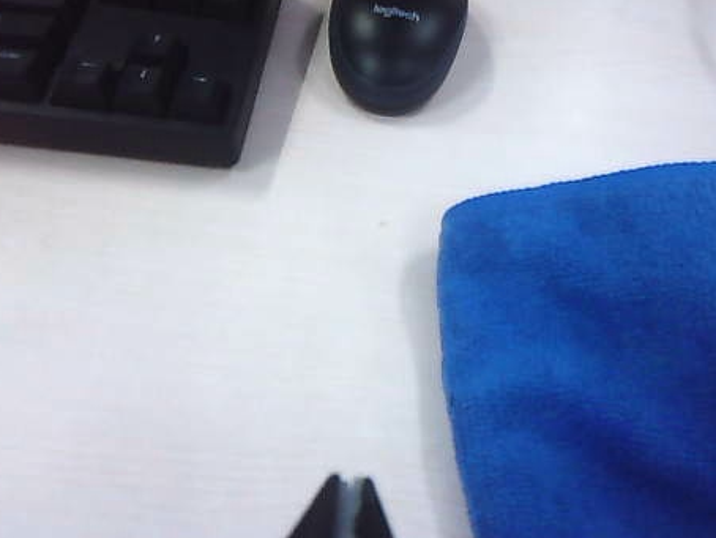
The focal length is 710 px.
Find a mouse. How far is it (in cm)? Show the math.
Location: (396, 16)
Edges: (330, 22), (455, 54)
Apparent size = √((455 - 330)² + (54 - 22)²) = 129 px
Actual size ≈ 5.7 cm
Distance = focal length · actual size / apparent size = 710 · 5.7 / 129 = 31.4 cm
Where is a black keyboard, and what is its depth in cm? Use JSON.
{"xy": [78, 19], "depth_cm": 28.1}
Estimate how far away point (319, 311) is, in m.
0.238
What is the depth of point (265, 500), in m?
0.193
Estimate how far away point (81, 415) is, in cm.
20.2
